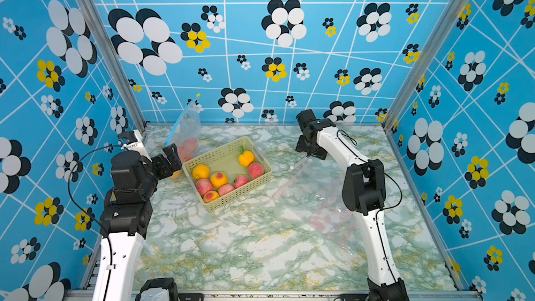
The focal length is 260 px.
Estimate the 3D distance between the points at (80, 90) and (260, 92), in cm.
67.5
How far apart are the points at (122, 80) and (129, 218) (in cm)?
75.6
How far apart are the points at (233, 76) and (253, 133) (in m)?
0.276
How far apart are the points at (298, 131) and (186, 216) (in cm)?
62.4
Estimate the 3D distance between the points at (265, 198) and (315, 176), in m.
0.230
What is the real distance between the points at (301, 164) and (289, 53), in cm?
44.7
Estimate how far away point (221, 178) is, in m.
0.978
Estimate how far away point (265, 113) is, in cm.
123.2
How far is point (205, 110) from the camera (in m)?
1.210
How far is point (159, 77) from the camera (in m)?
1.083
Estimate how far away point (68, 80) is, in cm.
77.5
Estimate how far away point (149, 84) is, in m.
1.080
